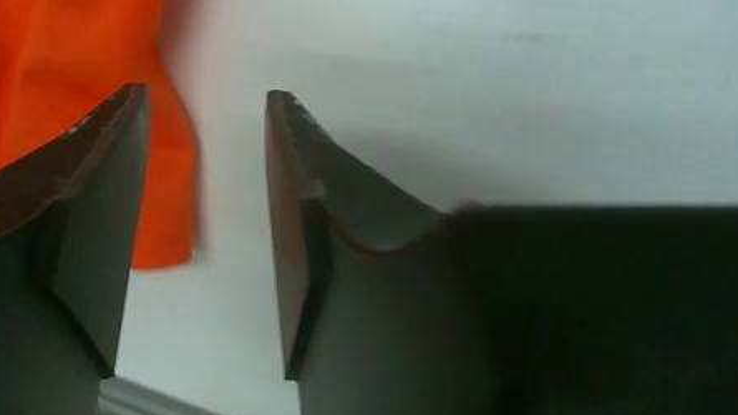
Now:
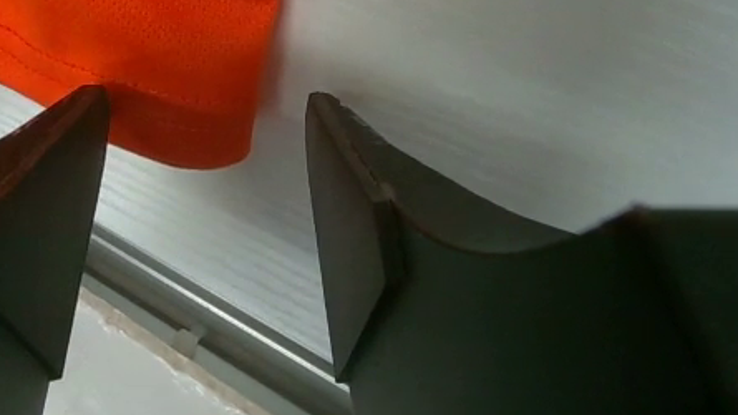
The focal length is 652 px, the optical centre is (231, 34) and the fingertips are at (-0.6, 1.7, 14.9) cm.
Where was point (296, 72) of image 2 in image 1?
[213, 224]
